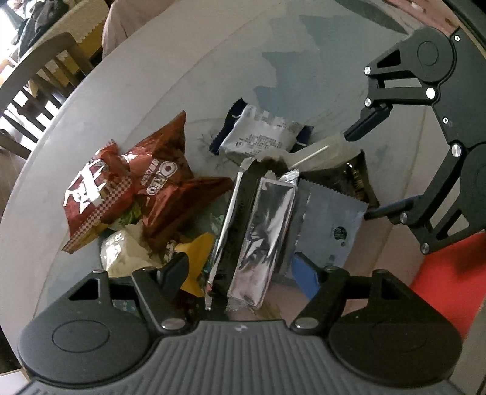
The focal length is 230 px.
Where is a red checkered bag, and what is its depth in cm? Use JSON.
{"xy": [94, 194], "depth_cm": 17.7}
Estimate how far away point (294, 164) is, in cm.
18.9
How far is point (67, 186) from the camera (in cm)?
23.0
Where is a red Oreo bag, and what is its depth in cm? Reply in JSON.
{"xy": [170, 185], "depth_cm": 16.8}
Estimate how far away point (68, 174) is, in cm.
23.4
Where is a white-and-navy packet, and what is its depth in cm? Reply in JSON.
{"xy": [261, 137], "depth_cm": 20.1}
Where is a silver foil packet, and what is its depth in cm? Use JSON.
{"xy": [264, 231], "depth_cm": 16.4}
